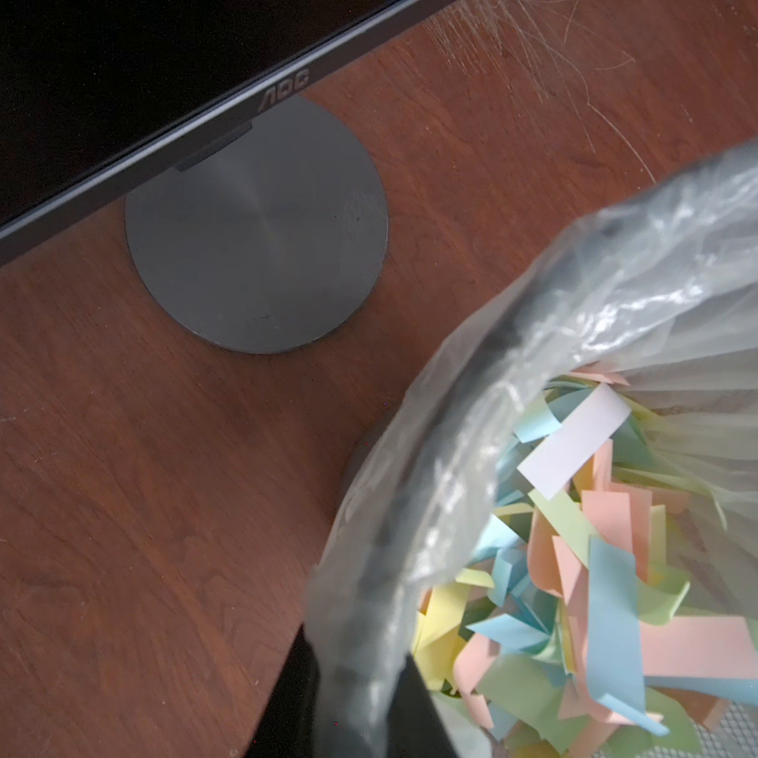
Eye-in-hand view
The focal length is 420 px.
(1) Under 20 cm from my fingertips to the pink sticky note @ (698, 645)? Answer yes or no.
Solution: Yes.
